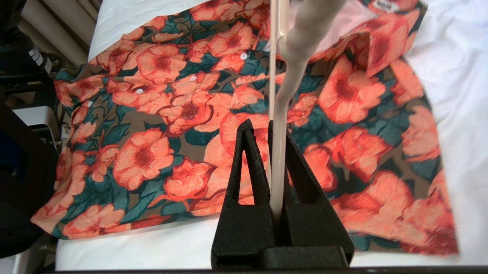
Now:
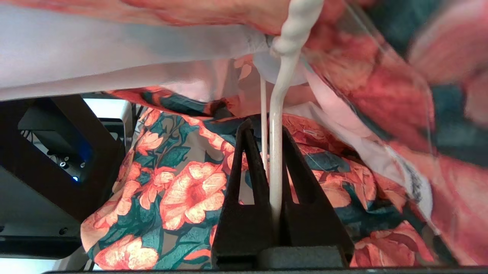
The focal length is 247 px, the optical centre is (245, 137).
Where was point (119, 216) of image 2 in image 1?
[74, 196]
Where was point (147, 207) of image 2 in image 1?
[100, 180]
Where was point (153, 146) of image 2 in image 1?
[89, 133]
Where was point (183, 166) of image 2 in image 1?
[126, 139]
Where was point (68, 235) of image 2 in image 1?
[18, 236]
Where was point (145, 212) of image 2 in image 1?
[100, 184]
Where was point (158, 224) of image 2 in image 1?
[117, 188]
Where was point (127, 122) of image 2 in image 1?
[53, 127]
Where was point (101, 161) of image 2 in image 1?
[36, 162]
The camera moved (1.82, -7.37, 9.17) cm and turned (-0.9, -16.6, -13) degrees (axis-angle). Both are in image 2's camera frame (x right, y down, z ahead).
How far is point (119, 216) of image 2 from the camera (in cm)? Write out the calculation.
In image 1: (74, 196)
Lens distortion: small
With the camera's turn undone = (74, 196) rotated by (0.9, 16.6, 13) degrees = (157, 157)
Shift in y = 157 − 216 = -59 px
Pixels from centre = 157 − 137 = 20 px
Depth = (focal length × move down − pixels from centre × move ahead) / shift = (247 × (-7.37) − 20 × 9.17) / (-59) = (-1820.39 − 183.4) / (-59) = -2003.79 / (-59) = 34.0 cm
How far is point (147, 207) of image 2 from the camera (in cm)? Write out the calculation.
In image 1: (100, 180)
Lens distortion: small
With the camera's turn undone = (100, 180) rotated by (0.9, 16.6, 13) degrees = (179, 149)
Shift in y = 149 − 207 = -58 px
Pixels from centre = 149 − 137 = 12 px
Depth = (focal length × move down − pixels from centre × move ahead) / shift = (247 × (-7.37) − 12 × 9.17) / (-58) = (-1820.39 − 110.04) / (-58) = -1930.43 / (-58) = 33.3 cm
